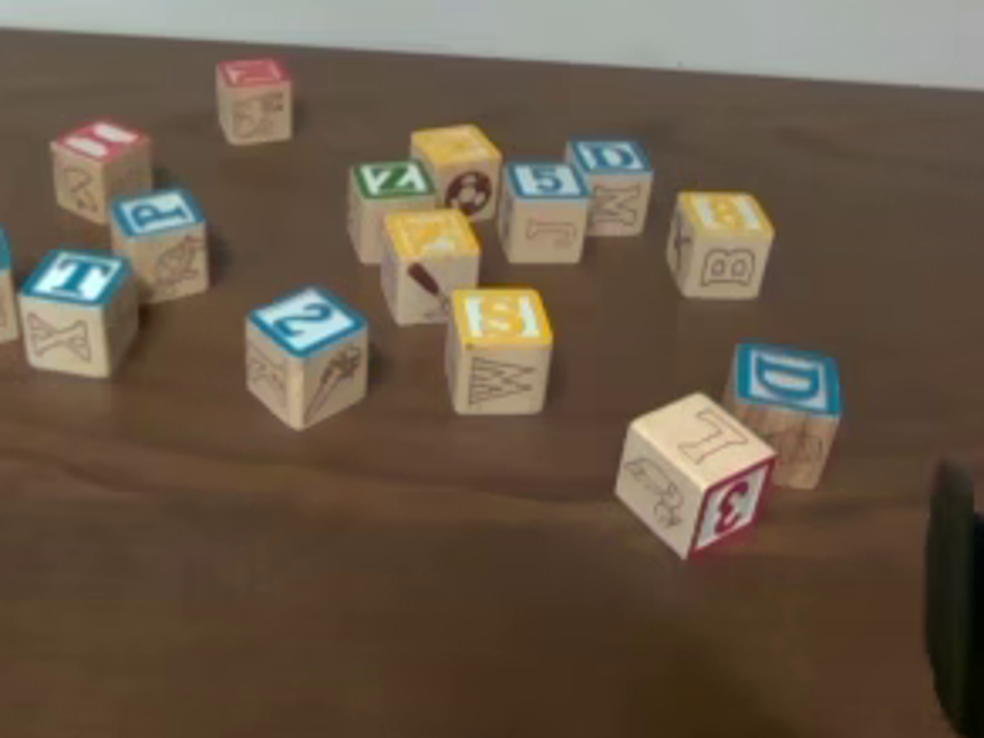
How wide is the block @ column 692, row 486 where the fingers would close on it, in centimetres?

4.5

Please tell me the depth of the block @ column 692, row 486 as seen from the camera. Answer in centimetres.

29.4

